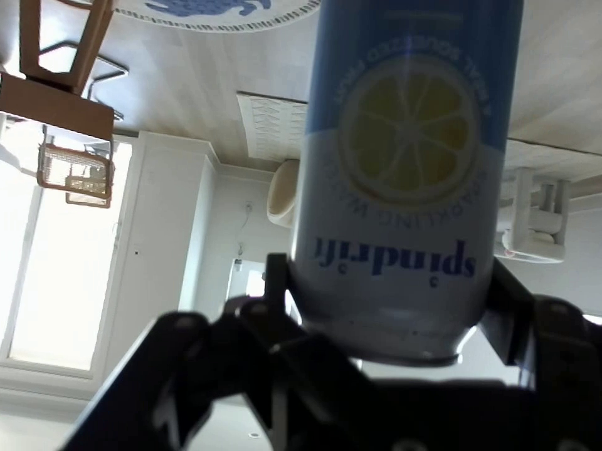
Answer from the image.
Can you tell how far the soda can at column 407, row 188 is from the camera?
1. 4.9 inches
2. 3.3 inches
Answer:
1
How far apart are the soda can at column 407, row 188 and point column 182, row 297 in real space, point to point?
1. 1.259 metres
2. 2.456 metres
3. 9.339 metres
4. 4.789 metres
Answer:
4
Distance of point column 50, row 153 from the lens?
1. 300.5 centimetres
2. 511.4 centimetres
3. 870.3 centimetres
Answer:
1
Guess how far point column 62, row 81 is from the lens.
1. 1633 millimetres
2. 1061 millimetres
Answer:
1
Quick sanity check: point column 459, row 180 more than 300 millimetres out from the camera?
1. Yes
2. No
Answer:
2
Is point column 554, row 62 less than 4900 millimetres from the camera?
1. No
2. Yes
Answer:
2
